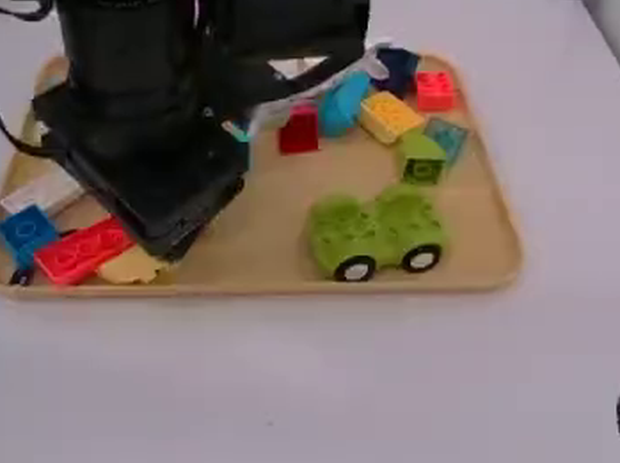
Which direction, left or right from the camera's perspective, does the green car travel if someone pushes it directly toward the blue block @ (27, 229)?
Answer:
left
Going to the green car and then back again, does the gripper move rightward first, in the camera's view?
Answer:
yes
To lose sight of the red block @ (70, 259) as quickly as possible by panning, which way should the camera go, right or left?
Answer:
right
